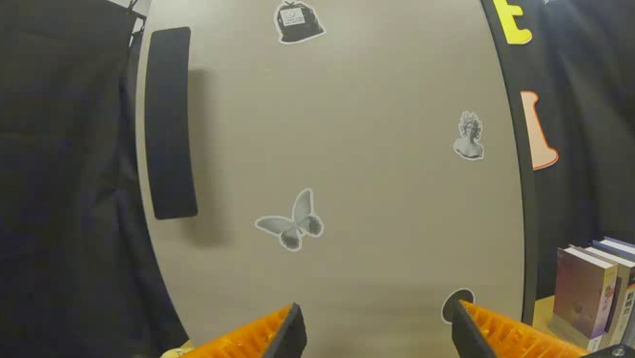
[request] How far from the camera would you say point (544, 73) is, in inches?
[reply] 35.4 in.
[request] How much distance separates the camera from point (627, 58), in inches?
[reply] The depth is 25.0 in.
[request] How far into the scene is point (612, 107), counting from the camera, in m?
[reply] I'd say 0.750 m.
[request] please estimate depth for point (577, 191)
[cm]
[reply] I'd estimate 82.0 cm.
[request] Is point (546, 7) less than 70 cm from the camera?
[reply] No
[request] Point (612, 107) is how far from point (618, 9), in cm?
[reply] Looks like 47.9 cm.
